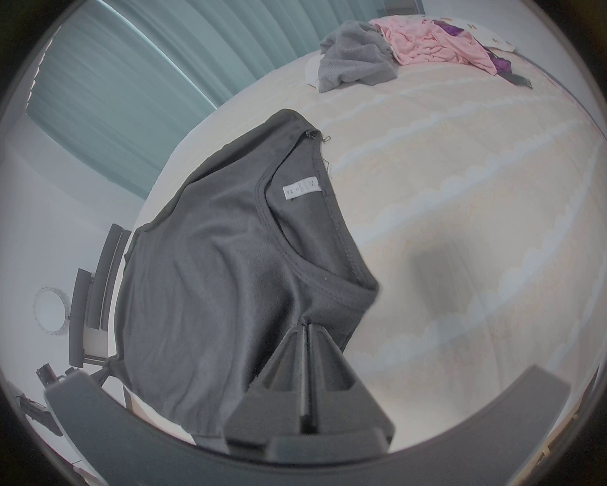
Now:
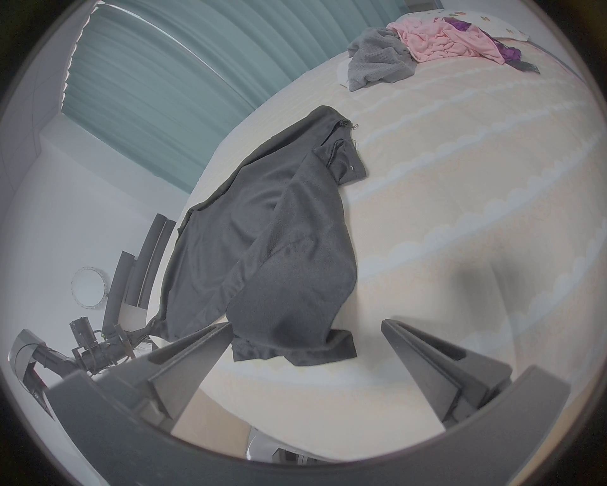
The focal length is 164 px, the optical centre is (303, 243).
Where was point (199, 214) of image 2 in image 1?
[146, 237]
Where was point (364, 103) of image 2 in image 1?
[338, 108]
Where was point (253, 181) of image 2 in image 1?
[199, 204]
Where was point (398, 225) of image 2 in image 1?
[390, 306]
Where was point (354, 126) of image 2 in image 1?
[325, 139]
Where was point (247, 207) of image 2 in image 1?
[191, 242]
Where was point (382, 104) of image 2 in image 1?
[360, 111]
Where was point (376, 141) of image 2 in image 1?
[356, 164]
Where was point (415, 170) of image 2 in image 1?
[414, 217]
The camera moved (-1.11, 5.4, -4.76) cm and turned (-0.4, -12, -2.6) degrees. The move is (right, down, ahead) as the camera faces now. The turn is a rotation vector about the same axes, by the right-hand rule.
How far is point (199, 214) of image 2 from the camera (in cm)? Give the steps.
In image 1: (146, 237)
Lens distortion: too large to triangulate
Estimated depth ≈ 45.0 cm
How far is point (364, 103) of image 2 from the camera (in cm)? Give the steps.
In image 1: (338, 108)
Lens distortion: too large to triangulate
Estimated depth ≈ 21.4 cm
